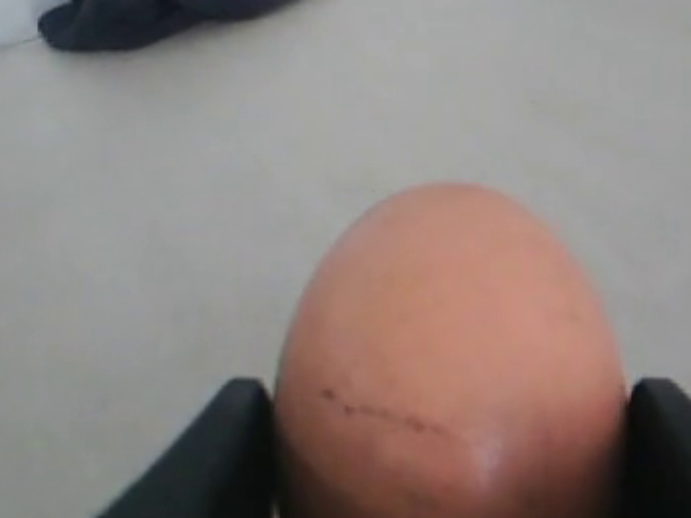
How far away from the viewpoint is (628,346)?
309 mm

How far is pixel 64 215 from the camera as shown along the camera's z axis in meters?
0.486

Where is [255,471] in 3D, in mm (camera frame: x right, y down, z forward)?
(-9, 22, 107)

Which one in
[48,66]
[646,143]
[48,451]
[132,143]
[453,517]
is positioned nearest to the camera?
[453,517]

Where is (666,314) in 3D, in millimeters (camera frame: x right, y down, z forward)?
(106, 19, 317)

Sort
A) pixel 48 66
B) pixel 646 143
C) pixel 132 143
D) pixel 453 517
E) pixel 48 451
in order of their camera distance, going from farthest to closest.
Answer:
pixel 48 66, pixel 132 143, pixel 646 143, pixel 48 451, pixel 453 517

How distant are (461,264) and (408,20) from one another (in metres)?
0.541

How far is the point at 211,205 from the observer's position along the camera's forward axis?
1.516 ft

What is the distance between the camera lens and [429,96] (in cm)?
51.4

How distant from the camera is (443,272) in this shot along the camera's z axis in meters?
0.109

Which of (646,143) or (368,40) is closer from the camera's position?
(646,143)

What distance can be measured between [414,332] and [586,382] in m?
0.020

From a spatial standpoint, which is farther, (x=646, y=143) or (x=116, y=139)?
(x=116, y=139)

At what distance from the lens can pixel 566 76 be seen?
0.498 meters

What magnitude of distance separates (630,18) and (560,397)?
0.492 metres

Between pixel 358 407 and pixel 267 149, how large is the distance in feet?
1.330

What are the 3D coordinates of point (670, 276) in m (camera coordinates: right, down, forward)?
(0.113, 0.007, 0.334)

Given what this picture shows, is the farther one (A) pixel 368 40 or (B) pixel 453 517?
(A) pixel 368 40

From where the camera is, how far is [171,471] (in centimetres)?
9.7

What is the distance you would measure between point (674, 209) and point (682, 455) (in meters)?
0.293

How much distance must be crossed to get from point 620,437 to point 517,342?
0.017 metres

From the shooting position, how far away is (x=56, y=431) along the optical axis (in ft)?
1.128

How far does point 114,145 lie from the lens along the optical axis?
548 mm
